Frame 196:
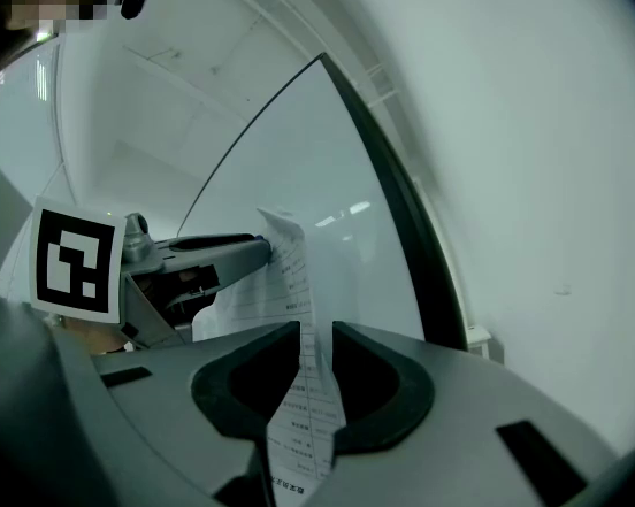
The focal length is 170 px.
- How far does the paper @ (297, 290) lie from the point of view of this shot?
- 0.15m
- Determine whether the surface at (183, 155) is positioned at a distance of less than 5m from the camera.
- yes
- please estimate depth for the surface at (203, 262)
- 0.12m
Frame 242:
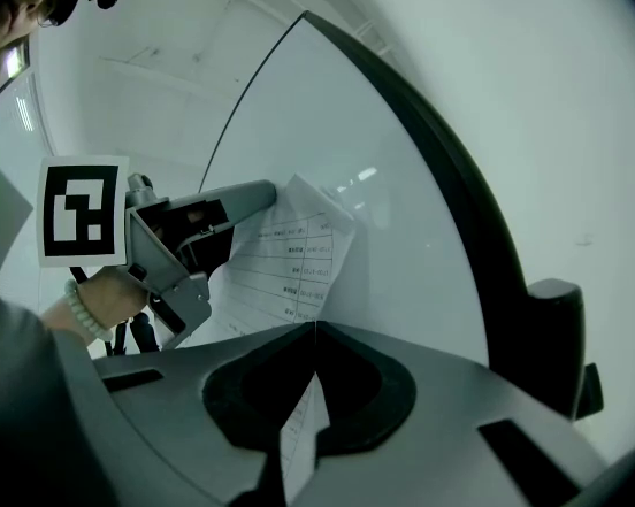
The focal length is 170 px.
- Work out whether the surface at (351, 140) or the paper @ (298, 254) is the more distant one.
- the paper @ (298, 254)
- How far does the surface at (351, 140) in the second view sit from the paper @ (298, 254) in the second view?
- 0.10m
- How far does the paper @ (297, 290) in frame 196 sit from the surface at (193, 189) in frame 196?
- 4.17m
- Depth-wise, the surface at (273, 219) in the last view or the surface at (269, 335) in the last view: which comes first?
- the surface at (269, 335) in the last view
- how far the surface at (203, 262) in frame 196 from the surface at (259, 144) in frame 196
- 0.30m
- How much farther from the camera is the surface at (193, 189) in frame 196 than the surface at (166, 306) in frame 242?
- 2.97m
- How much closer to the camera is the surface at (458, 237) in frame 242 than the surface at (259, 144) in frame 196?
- 0.24m
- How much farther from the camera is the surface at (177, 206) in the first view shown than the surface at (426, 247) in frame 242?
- 2.73m
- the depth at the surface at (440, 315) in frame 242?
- 0.07m
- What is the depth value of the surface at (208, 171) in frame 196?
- 2.89m
